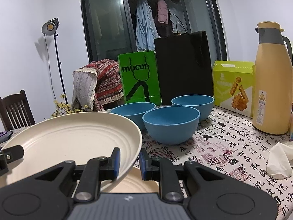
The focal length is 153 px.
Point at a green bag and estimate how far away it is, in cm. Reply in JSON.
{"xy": [139, 78], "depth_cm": 71.5}
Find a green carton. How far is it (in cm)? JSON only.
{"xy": [231, 88], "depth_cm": 49.3}
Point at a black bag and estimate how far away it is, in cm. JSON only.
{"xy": [184, 67], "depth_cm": 64.4}
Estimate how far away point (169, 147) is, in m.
0.377
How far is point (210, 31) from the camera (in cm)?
218.9
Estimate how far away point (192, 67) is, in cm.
62.4
